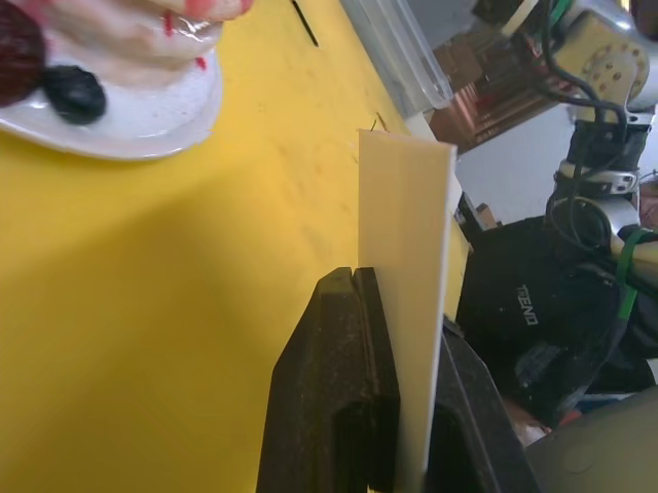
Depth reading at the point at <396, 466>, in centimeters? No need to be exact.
6 centimetres.

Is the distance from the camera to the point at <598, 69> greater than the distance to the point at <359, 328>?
Yes.

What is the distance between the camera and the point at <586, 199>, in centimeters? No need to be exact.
33 centimetres.

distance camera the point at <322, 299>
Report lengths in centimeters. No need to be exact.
7 centimetres.

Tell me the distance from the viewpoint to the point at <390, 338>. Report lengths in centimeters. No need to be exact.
6 centimetres.

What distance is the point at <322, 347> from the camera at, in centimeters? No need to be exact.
6 centimetres.

